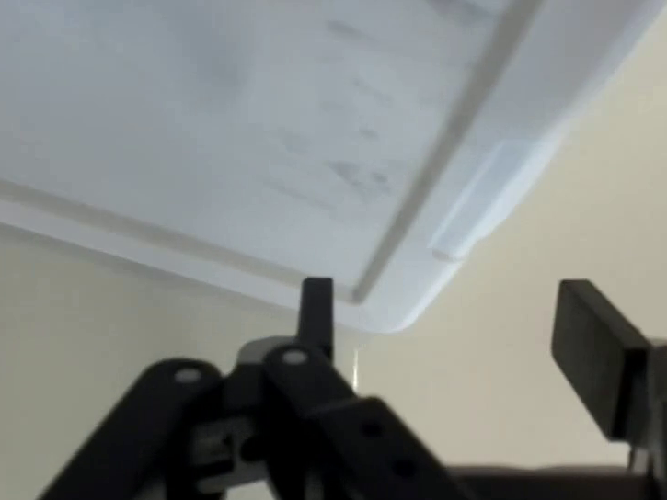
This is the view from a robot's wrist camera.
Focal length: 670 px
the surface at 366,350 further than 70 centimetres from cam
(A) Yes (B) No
B
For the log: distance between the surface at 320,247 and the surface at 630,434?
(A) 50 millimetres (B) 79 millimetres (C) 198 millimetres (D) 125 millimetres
D
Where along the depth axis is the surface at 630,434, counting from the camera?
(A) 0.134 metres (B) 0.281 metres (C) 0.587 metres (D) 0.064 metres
A
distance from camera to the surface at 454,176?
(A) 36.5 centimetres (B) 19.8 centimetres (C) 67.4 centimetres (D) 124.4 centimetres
B
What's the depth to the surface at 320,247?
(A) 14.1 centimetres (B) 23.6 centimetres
B
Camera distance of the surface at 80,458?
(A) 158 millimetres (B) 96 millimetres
B
